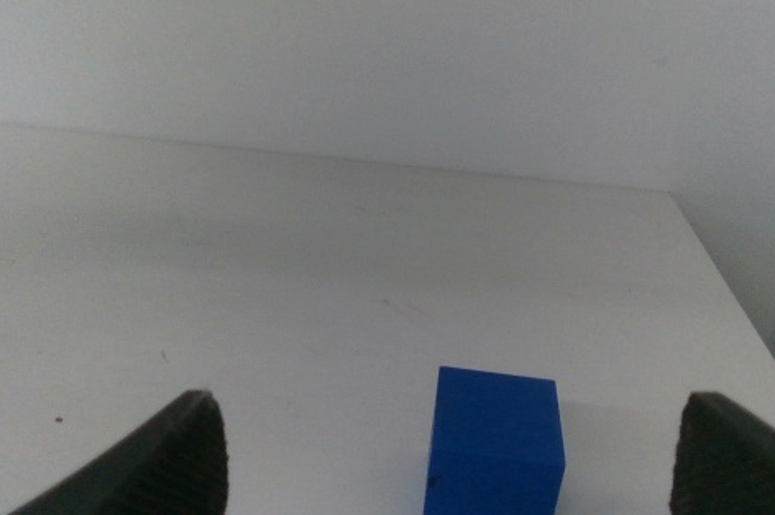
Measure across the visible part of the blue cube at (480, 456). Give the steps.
Actual span: about 4.7 cm
Edges: (431, 451), (563, 466)
Apparent span = sqrt((563 - 431)^2 + (466 - 451)^2) = 133 px
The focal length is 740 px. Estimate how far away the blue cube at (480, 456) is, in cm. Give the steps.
Depth = focal length * actual span / apparent span = 740 * 4.7 / 133 = 26.2 cm
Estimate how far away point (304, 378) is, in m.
0.374
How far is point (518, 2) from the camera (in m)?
0.586
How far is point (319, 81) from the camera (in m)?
0.624
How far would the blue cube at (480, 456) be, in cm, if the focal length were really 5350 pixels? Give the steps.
Depth = focal length * actual span / apparent span = 5350 * 4.7 / 133 = 189.1 cm
